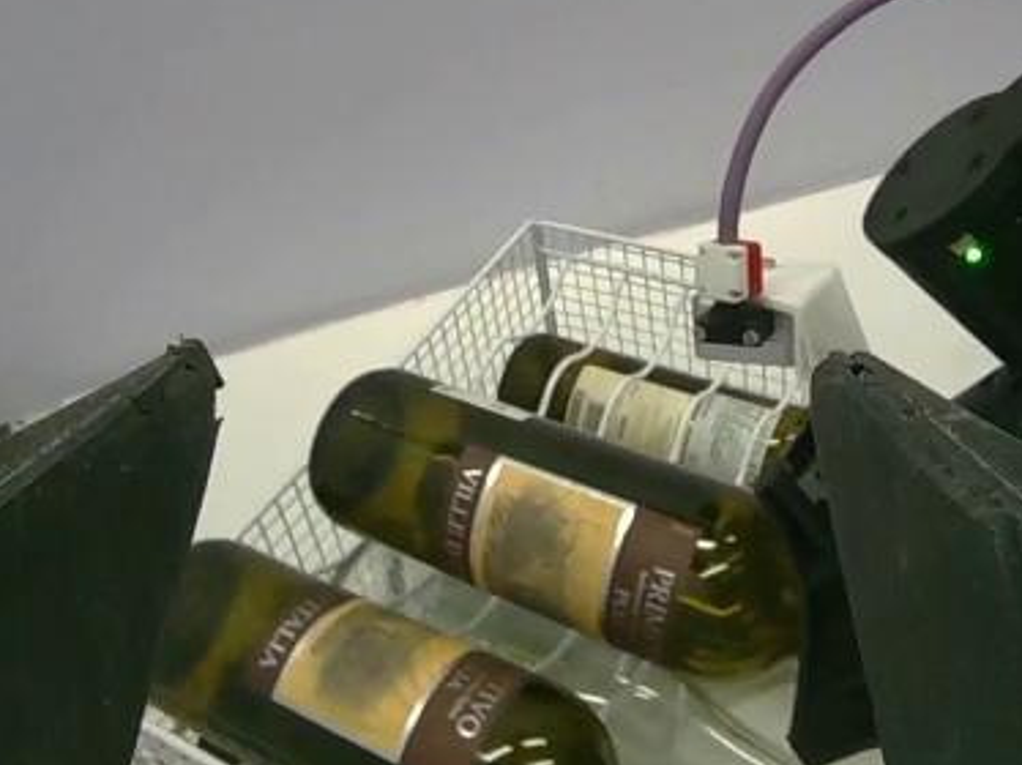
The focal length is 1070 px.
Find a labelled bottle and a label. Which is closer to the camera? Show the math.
Labelled bottle: at (687, 422), depth: about 62.4 cm
Label: at (383, 681), depth: about 39.0 cm
Comparison: 39.0 < 62.4
Answer: label
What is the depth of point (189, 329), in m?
0.851
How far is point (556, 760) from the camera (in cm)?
36.9
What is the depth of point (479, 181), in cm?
85.9
